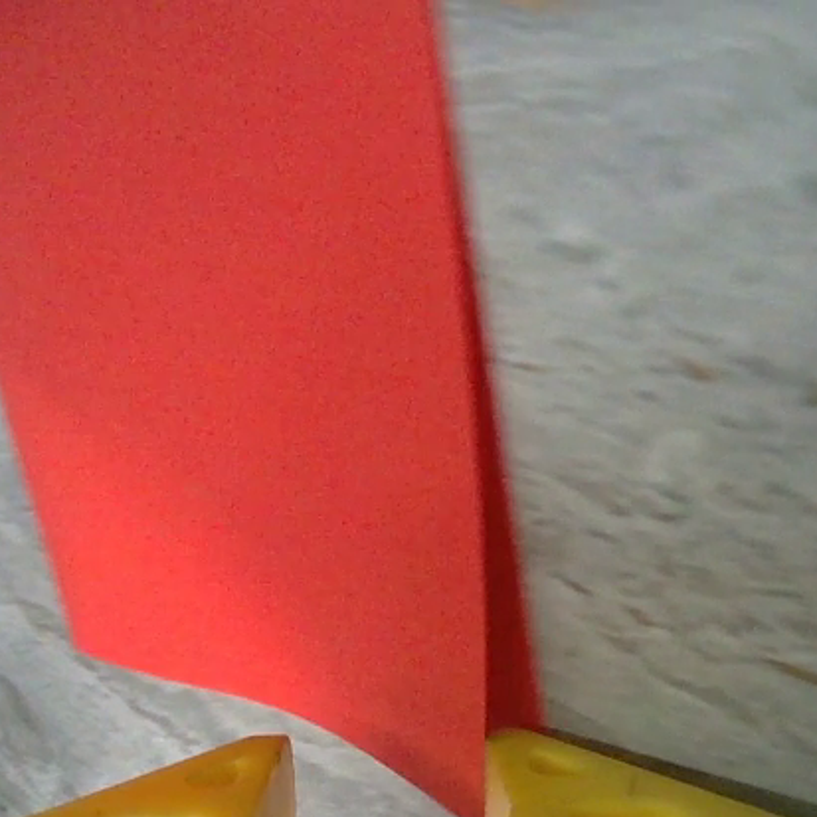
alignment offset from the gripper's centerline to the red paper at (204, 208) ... Left by 2 cm / up by 6 cm.
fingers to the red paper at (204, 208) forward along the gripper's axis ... 3 cm.
